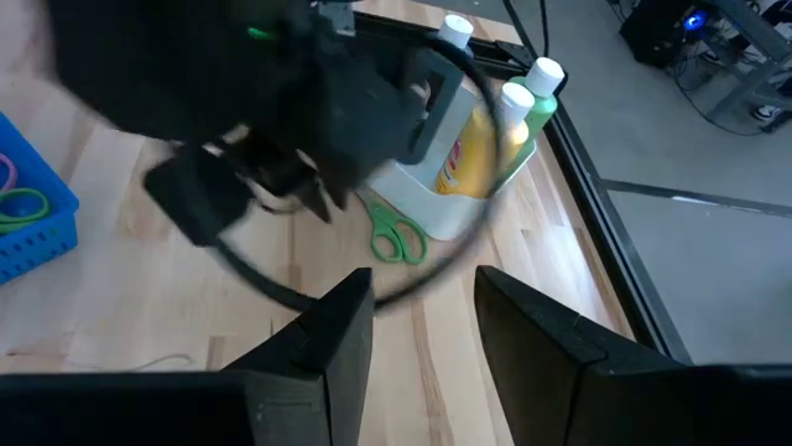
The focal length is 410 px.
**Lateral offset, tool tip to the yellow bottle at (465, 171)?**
Looks like 5.0 centimetres right.

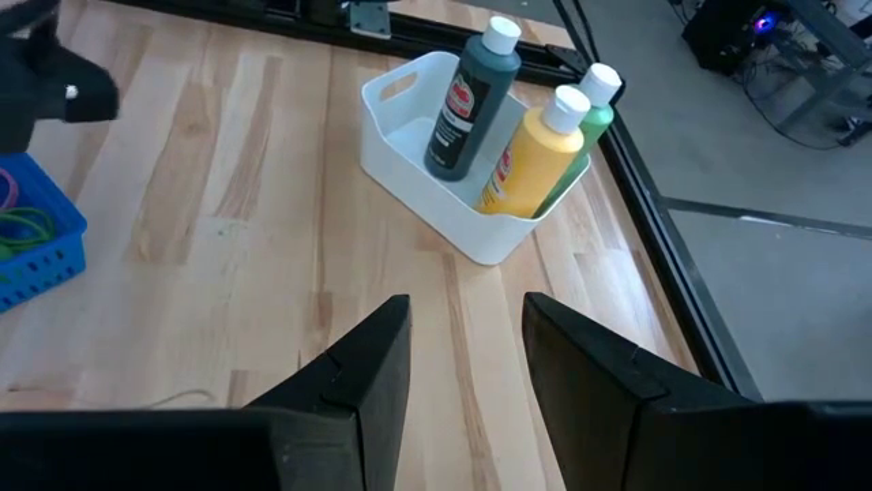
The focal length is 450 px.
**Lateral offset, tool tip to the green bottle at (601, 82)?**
Looks like 11.9 centimetres right.

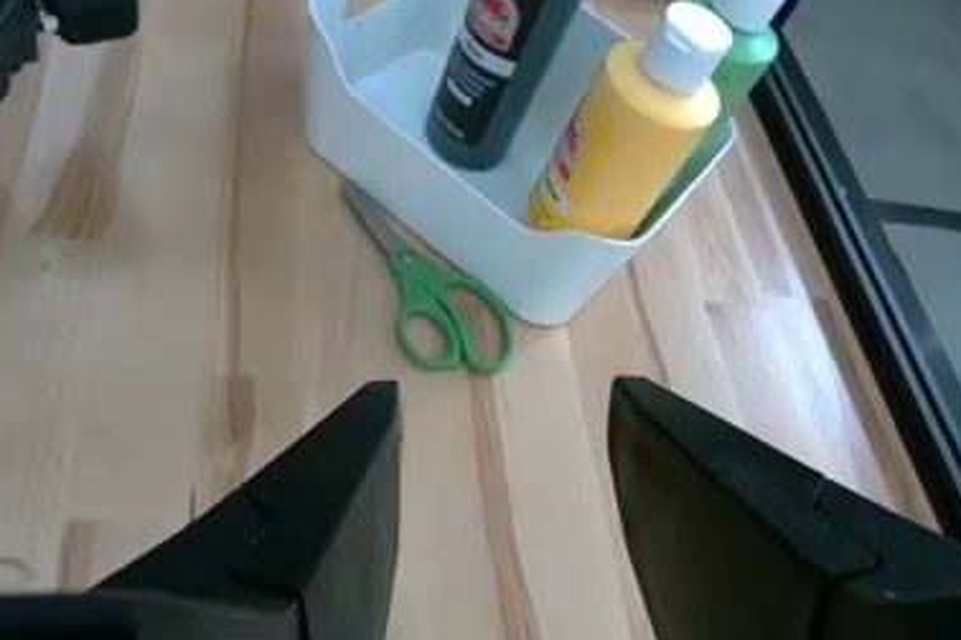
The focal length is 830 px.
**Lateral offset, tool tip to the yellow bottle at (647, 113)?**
Looks like 6.5 centimetres right.

